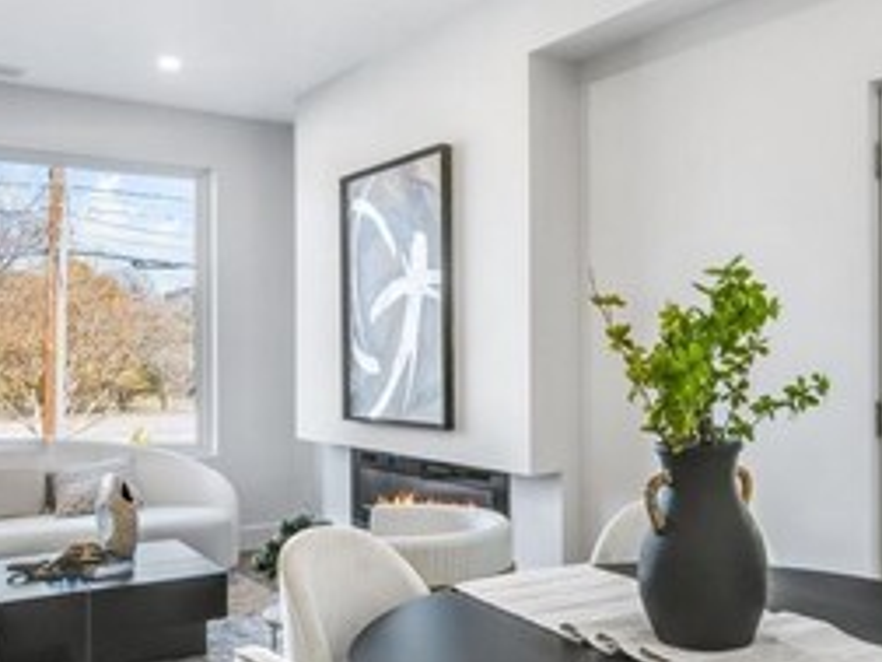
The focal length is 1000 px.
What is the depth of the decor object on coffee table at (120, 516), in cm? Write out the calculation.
Endpoints: (115, 472), (119, 559)
Real size ~ 34.6 cm
Apparent size = sqrt((119 - 115)**2 + (559 - 472)**2) = 87 px
Depth = focal length * real size / apparent size = 1000 * 34.6 / 87 = 397.7 cm
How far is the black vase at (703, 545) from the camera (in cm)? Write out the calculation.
Endpoints: (703, 440), (703, 652)
Real size ~ 35.9 cm
Apparent size = 652 - 440 = 212 px
Depth = focal length * real size / apparent size = 1000 * 35.9 / 212 = 169.3 cm
